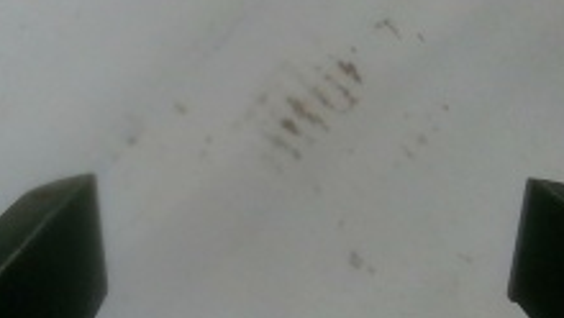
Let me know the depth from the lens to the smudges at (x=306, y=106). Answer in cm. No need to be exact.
Estimated at 31 cm.
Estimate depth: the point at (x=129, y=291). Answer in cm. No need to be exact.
It's 29 cm away.
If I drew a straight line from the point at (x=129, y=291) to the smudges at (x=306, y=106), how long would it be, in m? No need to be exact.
That's roughly 0.14 m.
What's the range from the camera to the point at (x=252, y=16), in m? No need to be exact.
Maybe 0.31 m.
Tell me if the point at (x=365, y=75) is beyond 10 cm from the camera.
yes
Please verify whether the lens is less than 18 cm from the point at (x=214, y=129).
no
